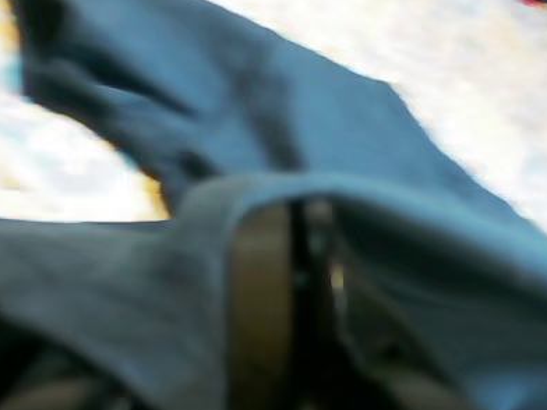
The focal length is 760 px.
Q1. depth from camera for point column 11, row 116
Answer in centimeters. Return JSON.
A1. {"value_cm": 38.7}

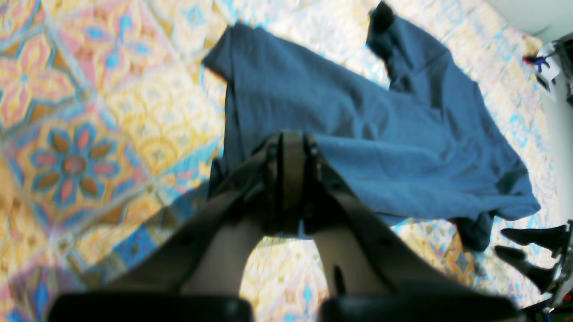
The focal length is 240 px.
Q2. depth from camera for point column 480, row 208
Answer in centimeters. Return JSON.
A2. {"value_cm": 43.6}

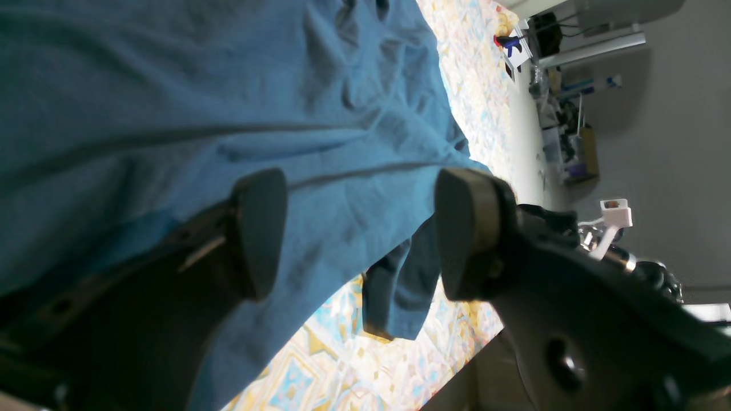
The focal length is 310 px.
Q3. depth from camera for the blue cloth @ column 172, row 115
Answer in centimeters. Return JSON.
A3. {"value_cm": 17.5}

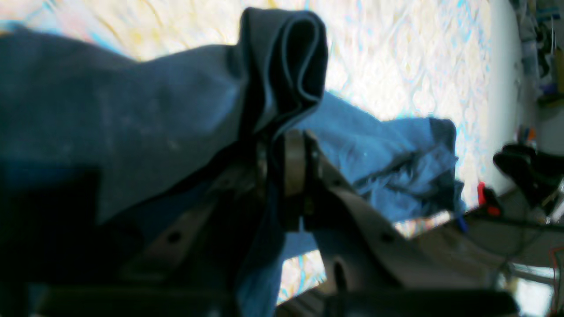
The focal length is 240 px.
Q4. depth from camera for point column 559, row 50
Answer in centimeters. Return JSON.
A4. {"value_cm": 112.1}

